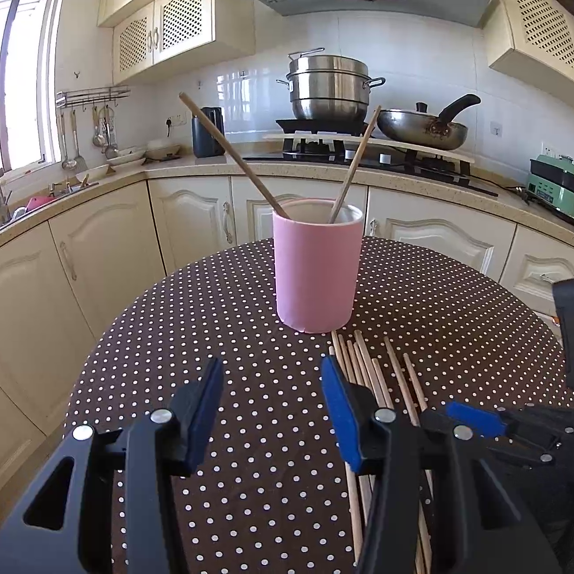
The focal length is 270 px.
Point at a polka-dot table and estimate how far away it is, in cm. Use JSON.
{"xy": [202, 318], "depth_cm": 28.5}
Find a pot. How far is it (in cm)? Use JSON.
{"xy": [331, 88], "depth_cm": 64.8}
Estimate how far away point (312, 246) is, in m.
0.211
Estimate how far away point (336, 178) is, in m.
0.623
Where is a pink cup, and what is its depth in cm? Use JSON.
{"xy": [316, 265], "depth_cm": 22.0}
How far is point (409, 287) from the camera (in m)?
0.321
